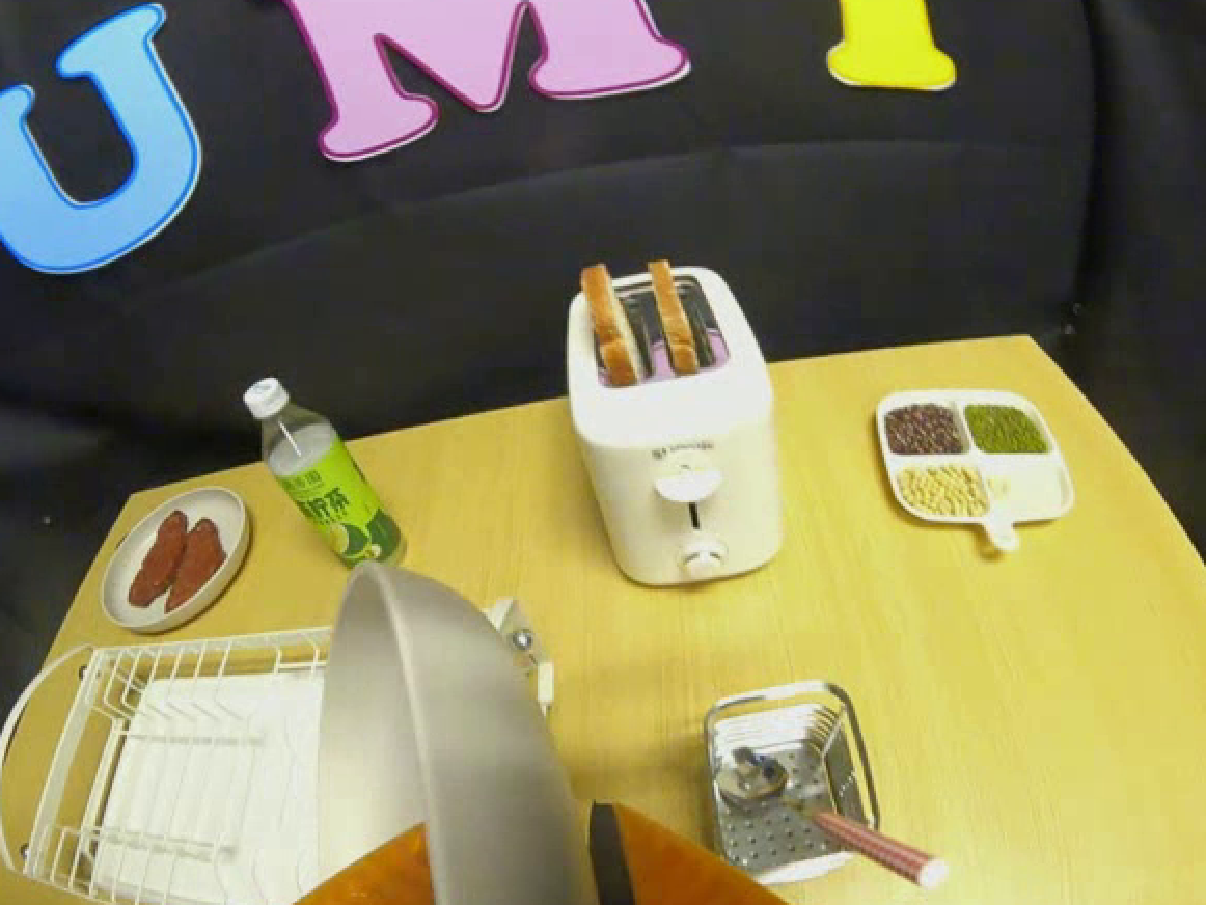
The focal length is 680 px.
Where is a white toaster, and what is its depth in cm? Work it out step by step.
Pixel: (681, 430)
Endpoints: (582, 447), (773, 404)
Size in pixels = √((773 − 582)² + (447 − 404)²) = 196 px
Actual size ≈ 11.2 cm
Distance from the camera = focal length × actual size ÷ size in pixels = 680 × 11.2 ÷ 196 = 38.9 cm
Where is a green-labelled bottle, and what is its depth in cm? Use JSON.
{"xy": [304, 451], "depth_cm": 45.9}
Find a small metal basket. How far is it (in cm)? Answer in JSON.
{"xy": [791, 721], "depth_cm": 33.4}
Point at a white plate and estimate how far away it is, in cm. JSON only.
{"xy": [210, 503], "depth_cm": 67.8}
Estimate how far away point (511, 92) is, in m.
0.475
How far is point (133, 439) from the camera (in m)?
0.781
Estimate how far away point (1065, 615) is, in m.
0.363
